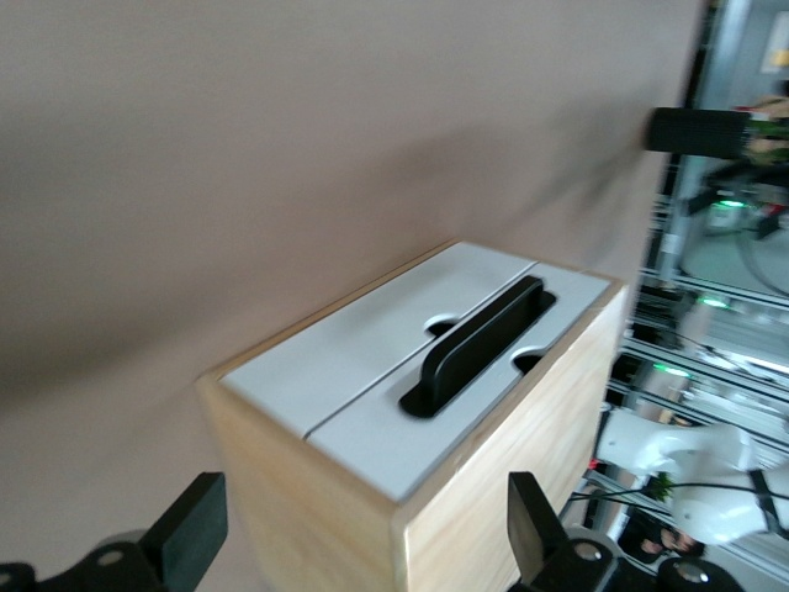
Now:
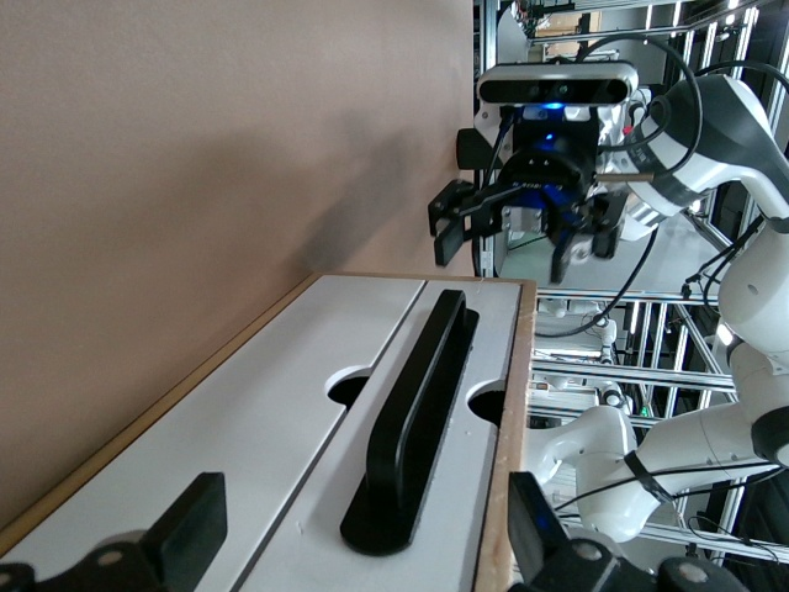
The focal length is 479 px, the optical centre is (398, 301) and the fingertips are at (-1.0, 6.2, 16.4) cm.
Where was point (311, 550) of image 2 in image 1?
[381, 405]
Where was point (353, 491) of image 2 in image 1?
[414, 384]
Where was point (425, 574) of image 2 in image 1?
[433, 435]
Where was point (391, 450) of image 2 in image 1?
[434, 366]
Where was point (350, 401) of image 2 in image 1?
[437, 336]
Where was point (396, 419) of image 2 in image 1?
[445, 350]
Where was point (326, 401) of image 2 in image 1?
[422, 332]
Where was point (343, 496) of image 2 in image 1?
[408, 386]
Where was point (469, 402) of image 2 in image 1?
[515, 358]
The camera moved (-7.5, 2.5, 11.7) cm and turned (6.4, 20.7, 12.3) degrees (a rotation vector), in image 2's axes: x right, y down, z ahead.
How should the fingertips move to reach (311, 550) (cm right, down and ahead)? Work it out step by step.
Match in image 1: (381, 405)
Lens distortion: small
Without the rotation = (381, 405) rotated by (-6.4, -20.7, -12.3) degrees = (227, 494)
Shift in x = 227 − 311 = -84 px
Pixels from centre = 227 − 398 = -171 px
Depth = (focal length × move right − pixels from centre × move ahead) / shift = (479 × (-7.5) − (-171) × 11.7) / (-84) = (-3592.5 − (-2000.7)) / (-84) = -1591.8 / (-84) = 18.9 cm
Right of the camera = (x − centre x) × depth / focal length = (311 − 398) × 18.9 / 479 = -3.4 cm
Down from the camera = (y − centre y) × depth / focal length = (550 − 301) × 18.9 / 479 = 9.8 cm
Offset = (right, down, depth) − fingertips = (-3.4, 9.8, 18.9) − (-1.0, 6.2, 16.4) = (-2.4, 3.6, 2.5) cm
Between the fingers? no
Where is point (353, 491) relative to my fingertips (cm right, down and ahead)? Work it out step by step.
Match in image 1: (414, 384)
Lens distortion: small
Without the rotation = (414, 384) rotated by (-6.4, -20.7, -12.3) degrees = (260, 460)
Shift in x = 260 − 353 = -93 px
Pixels from centre = 260 − 398 = -138 px
Depth = (focal length × move right − pixels from centre × move ahead) / shift = (479 × (-7.5) − (-138) × 11.7) / (-93) = (-3592.5 − (-1614.6)) / (-93) = -1977.9 / (-93) = 21.3 cm
Right of the camera = (x − centre x) × depth / focal length = (353 − 398) × 21.3 / 479 = -2.0 cm
Down from the camera = (y − centre y) × depth / focal length = (491 − 301) × 21.3 / 479 = 8.4 cm
Offset = (right, down, depth) − fingertips = (-2.0, 8.4, 21.3) − (-1.0, 6.2, 16.4) = (-1.0, 2.2, 4.9) cm
Between the fingers? no
